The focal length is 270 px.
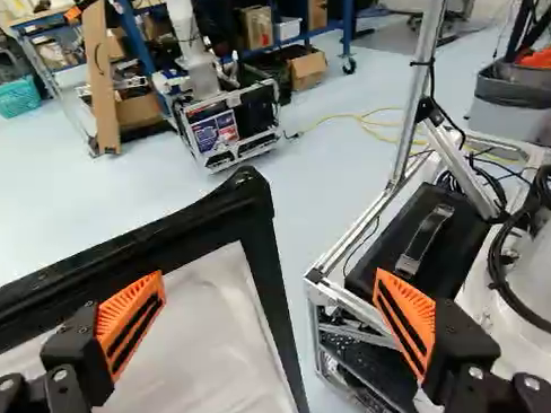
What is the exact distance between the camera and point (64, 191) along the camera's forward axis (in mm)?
1788

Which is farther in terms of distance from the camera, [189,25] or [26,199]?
[26,199]

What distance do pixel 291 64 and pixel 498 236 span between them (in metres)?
2.313

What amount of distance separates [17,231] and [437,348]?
212.5 centimetres

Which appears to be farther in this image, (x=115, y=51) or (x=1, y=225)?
(x=115, y=51)

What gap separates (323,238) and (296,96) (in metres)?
1.629

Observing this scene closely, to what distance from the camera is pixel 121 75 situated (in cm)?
219.9

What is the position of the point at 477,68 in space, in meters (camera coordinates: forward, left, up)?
(2.385, -1.719, 1.179)

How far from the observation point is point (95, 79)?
179.3 cm

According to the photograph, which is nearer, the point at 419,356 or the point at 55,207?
the point at 419,356

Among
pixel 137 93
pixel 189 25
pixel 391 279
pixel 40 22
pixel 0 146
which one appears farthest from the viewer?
pixel 40 22

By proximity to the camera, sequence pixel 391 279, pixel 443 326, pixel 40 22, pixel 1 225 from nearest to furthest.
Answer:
pixel 443 326 → pixel 391 279 → pixel 1 225 → pixel 40 22

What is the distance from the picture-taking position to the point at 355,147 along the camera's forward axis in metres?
1.720

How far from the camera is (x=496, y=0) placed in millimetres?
3310

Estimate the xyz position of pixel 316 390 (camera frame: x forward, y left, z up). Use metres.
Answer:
(0.747, -0.117, -0.525)

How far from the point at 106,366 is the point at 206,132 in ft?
4.818

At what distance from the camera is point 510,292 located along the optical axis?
1.007 ft

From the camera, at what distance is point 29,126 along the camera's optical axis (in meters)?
2.863

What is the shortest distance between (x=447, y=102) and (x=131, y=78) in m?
2.373

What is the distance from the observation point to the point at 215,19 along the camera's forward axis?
207.8cm

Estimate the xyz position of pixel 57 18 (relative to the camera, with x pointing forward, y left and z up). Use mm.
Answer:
(3496, 2892, 2490)

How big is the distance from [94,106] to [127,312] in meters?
2.230

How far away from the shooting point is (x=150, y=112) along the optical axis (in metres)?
2.104
